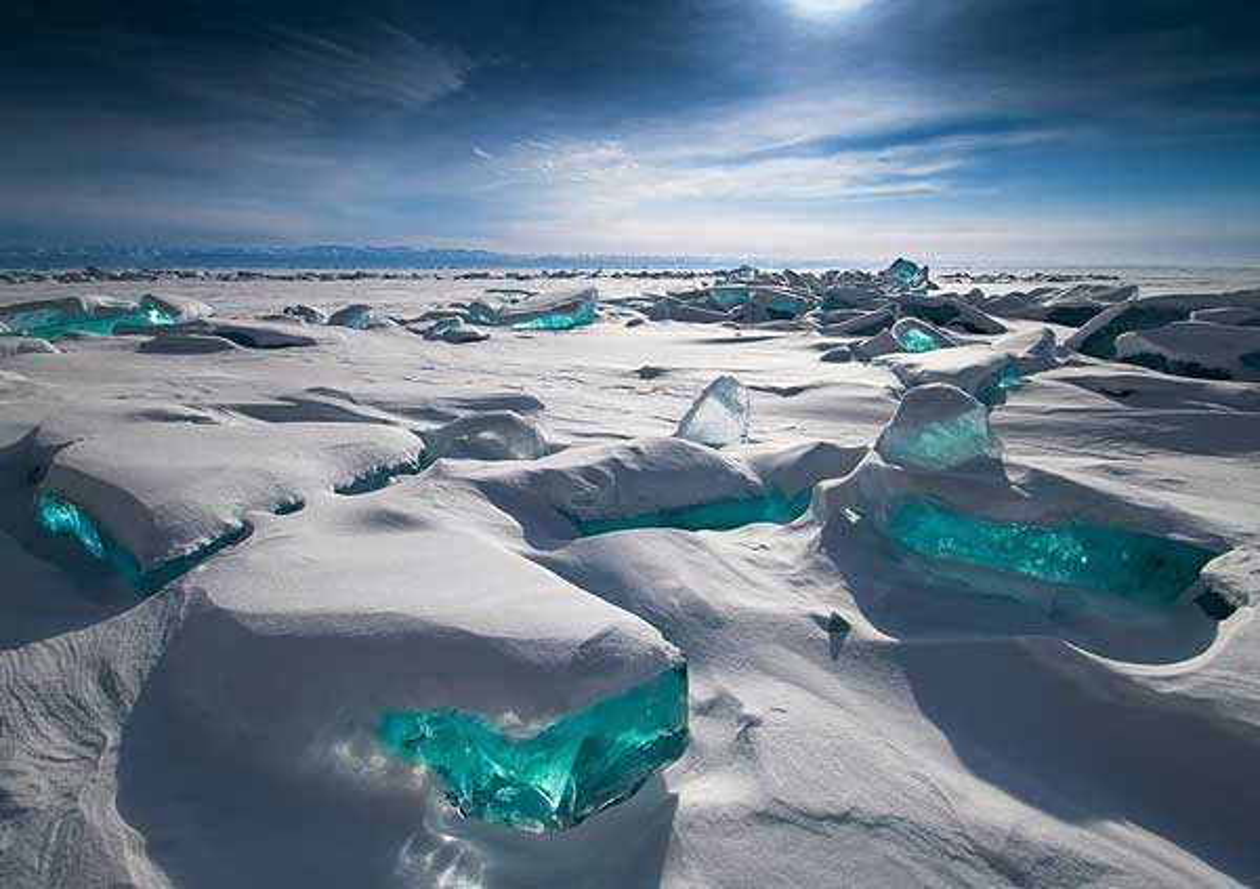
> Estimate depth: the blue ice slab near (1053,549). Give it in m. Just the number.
2.270
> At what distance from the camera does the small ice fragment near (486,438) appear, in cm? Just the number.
300.5
